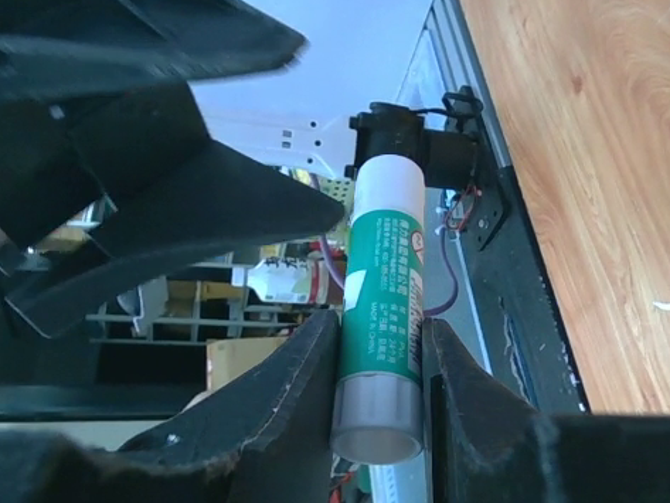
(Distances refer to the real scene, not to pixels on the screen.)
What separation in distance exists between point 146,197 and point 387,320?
146 millimetres

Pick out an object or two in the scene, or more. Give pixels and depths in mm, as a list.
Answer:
- green-and-white glue stick (384, 285): 141 mm

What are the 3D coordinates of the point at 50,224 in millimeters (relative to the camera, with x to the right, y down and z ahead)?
(-103, -10, 235)

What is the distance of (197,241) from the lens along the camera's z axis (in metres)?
0.226

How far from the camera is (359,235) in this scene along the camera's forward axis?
15.6 centimetres

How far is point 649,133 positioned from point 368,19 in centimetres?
55.0

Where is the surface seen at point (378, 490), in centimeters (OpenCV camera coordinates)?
(6.9, 36.6, 92.4)

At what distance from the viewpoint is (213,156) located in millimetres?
258

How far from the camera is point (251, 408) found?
3.51 inches

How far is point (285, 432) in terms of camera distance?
0.085 metres

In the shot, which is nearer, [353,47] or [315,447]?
[315,447]

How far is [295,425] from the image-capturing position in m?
0.091

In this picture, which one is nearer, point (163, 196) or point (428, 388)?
point (428, 388)

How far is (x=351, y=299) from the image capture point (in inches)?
5.61

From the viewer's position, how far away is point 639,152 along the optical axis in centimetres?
40.1

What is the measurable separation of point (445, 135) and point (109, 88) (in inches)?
19.47

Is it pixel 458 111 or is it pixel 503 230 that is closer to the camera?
pixel 503 230

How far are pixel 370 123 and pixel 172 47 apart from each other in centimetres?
42.9
